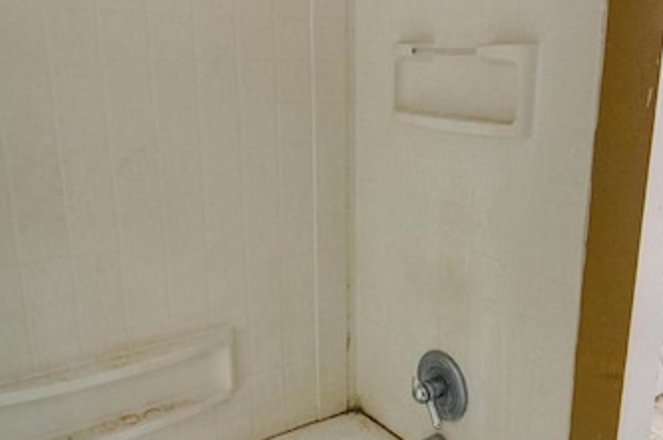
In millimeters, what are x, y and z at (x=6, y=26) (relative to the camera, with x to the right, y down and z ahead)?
(-588, -349, 1195)

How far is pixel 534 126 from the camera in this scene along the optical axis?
1.17 metres

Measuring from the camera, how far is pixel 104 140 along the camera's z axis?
1323 millimetres

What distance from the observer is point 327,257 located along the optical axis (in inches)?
66.8

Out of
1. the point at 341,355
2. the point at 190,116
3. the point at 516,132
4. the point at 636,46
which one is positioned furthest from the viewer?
the point at 341,355

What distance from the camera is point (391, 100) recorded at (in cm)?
151

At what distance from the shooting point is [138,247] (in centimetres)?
140

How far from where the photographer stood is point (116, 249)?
1.38 metres

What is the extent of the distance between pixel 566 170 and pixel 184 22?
83 centimetres

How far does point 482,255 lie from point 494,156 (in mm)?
209

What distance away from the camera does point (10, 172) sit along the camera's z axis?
1.24 m

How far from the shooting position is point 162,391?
1.50m

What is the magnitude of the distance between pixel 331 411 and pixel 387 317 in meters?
0.35

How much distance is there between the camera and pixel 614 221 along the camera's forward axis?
3.48ft

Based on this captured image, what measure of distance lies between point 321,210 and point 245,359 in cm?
42

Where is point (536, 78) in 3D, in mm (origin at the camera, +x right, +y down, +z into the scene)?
(364, -249, 1153)

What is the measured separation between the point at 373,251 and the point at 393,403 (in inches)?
15.9

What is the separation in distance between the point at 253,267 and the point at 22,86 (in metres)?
0.64

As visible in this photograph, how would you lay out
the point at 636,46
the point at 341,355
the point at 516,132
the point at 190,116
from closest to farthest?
the point at 636,46 < the point at 516,132 < the point at 190,116 < the point at 341,355

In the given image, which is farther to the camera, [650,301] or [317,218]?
[317,218]

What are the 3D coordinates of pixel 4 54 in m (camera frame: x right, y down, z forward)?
(-0.60, -0.30, 1.20)

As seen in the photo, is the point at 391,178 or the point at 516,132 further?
the point at 391,178

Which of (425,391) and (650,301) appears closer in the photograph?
(650,301)
